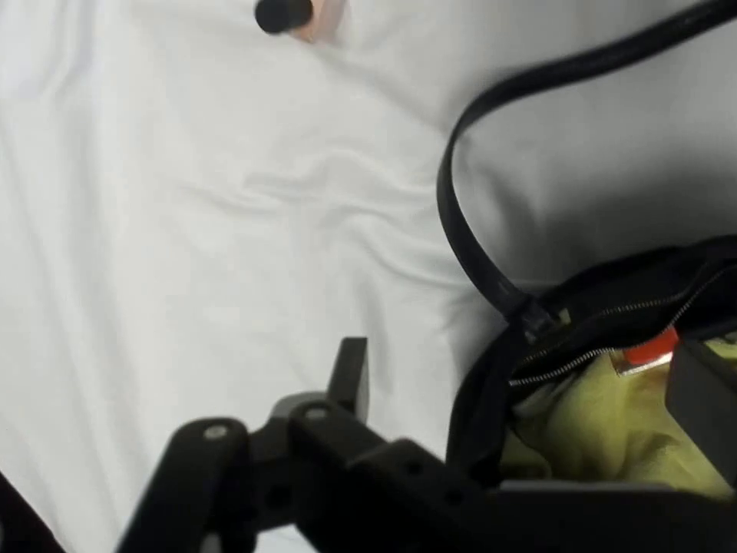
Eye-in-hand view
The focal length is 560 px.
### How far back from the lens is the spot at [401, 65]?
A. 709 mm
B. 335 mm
B.

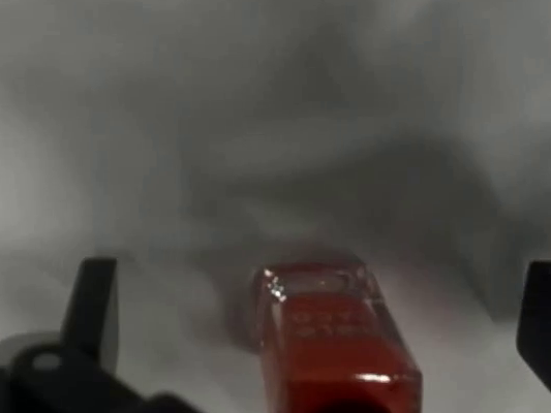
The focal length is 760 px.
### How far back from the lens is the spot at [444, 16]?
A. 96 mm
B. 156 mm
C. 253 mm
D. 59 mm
B.

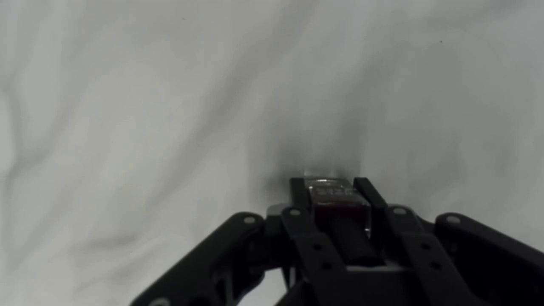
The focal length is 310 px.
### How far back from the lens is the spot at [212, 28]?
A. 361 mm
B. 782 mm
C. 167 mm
C.

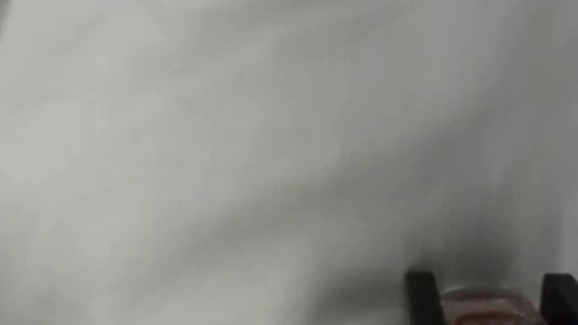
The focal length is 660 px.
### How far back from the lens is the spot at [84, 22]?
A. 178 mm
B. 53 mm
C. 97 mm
A.

